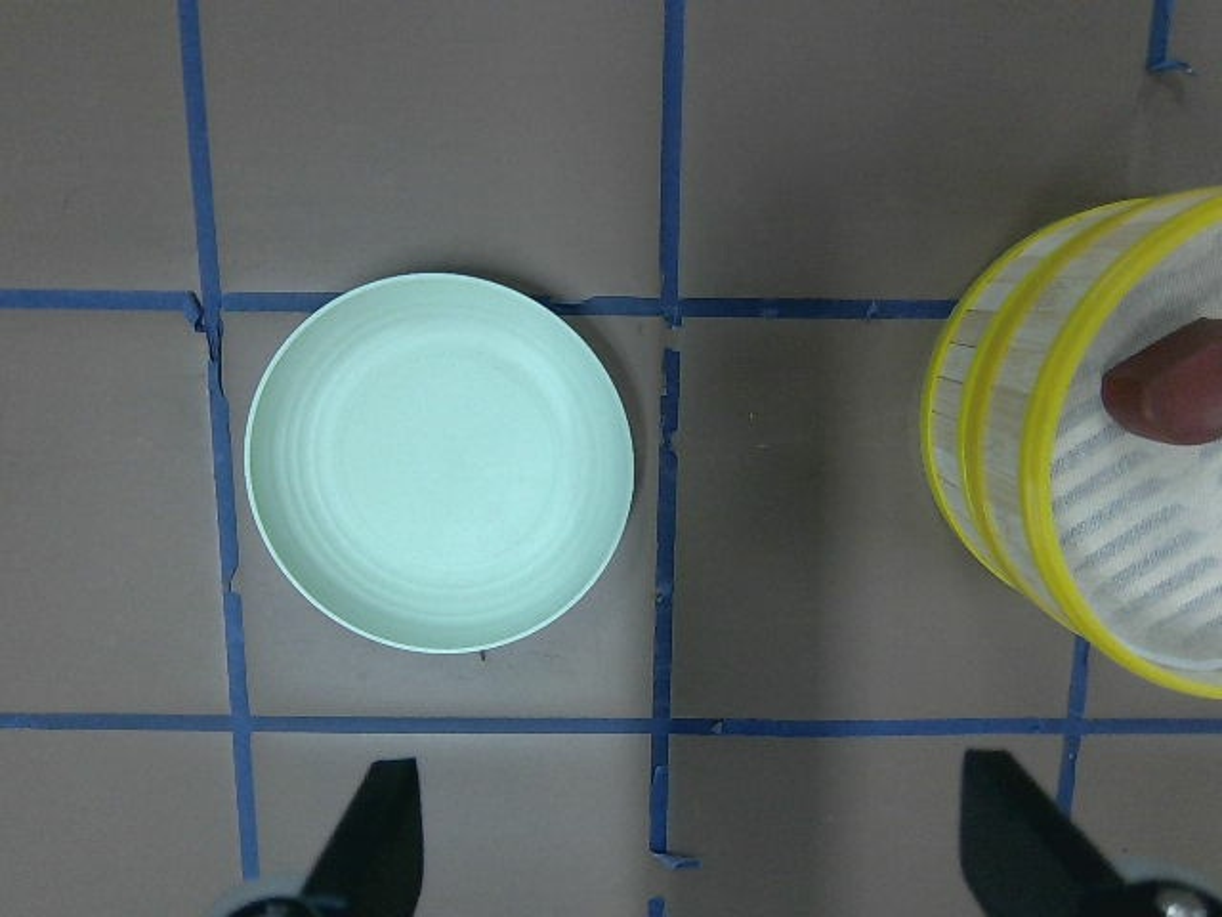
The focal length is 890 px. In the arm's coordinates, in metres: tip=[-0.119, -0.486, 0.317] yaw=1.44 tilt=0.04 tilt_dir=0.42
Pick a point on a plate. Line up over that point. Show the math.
Plate: pixel (440, 488)
Where the gripper would land: (632, 486)
Error right in the image ≈ -0.106 m
Error up in the image ≈ -0.003 m
Image right, in the arm's axes = (cos(yaw), sin(yaw)) = (cos(1.44), sin(1.44)) = (0.130, 0.991)
Image up, in the arm's axes = (-sin(yaw), cos(yaw)) = (-0.991, 0.130)
Move = error right × image right + error up × image up = -0.106 × (0.130, 0.991) + (-0.003) × (-0.991, 0.130) = (-0.011, -0.105) m
New position = tip + move = (-0.119, -0.486) + (-0.011, -0.105) = (-0.130, -0.591) m
Distance to move = √((-0.011)² + (-0.105)²) = 0.106 m
Lined up to begin with (within 0.02 m)? 0.106 ≥ 0.02, so no
